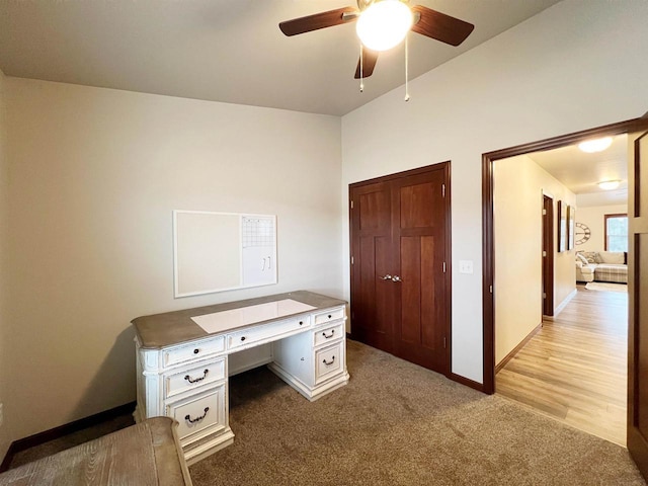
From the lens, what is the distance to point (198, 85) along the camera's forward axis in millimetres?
2293

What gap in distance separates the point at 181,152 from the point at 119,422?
2264 millimetres

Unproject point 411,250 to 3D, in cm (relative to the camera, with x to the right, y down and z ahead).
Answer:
(92, 8, 278)

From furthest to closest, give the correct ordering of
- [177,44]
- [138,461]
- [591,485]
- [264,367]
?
[264,367] > [177,44] > [591,485] > [138,461]

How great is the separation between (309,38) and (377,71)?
79 cm

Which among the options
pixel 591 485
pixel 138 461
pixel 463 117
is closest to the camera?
pixel 138 461

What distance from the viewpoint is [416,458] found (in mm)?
1618

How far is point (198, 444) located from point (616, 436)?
277cm

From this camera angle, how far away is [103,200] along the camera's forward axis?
2078 mm

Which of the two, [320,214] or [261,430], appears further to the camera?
[320,214]

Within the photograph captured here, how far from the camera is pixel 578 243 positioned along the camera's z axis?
9.04 meters

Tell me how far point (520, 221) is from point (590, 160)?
1.72m

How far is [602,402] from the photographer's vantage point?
2162mm

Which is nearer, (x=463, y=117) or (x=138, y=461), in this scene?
(x=138, y=461)

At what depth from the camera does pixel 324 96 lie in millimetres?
2824

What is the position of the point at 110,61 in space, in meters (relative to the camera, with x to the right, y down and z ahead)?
(-1.50, -1.28, 1.86)

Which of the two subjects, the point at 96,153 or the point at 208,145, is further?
the point at 208,145

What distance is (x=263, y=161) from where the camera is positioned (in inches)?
112

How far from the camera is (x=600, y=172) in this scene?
14.6ft

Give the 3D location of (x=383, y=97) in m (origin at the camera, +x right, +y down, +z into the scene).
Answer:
(0.67, -1.63, 2.96)

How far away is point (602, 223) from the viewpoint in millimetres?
8711

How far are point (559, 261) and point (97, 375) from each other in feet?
22.0

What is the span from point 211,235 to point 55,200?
1093 mm
